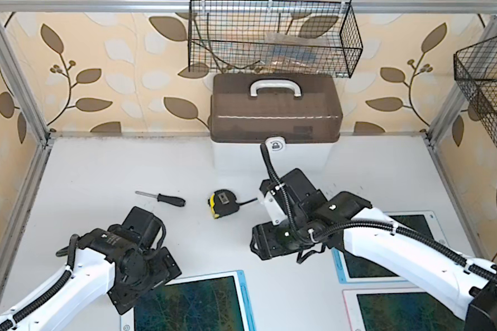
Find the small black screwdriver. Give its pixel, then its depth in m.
(162, 198), 1.073 m
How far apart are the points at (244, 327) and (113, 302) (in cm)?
28.4
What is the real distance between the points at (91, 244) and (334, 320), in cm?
56.4
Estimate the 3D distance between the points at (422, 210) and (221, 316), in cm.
59.5
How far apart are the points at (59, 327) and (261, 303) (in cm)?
50.1
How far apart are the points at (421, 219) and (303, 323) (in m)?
0.426
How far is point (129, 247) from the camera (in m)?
0.612
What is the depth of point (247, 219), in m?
1.051
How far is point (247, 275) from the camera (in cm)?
94.9
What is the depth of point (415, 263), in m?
0.512
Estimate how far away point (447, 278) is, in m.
0.483
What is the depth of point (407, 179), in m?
1.148
